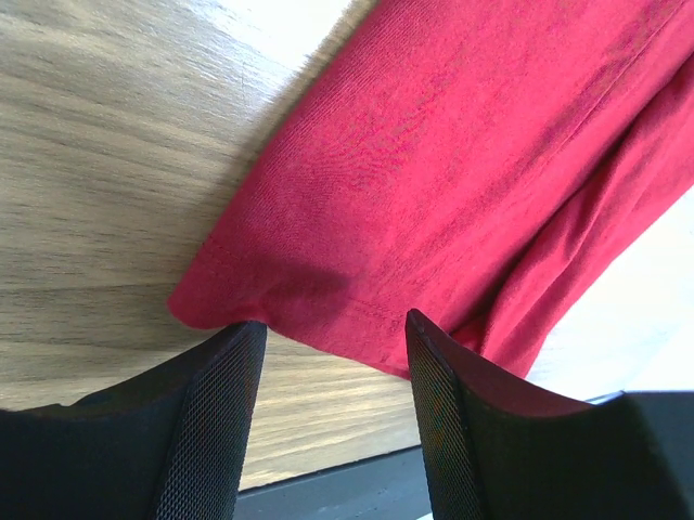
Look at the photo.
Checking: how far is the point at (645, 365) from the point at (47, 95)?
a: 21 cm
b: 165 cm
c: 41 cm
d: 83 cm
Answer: d
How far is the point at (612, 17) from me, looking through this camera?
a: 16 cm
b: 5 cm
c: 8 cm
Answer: a
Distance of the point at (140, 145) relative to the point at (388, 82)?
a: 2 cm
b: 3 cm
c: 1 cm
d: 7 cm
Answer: d
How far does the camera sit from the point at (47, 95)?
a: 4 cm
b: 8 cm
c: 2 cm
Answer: b
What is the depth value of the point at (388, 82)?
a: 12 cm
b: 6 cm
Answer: a
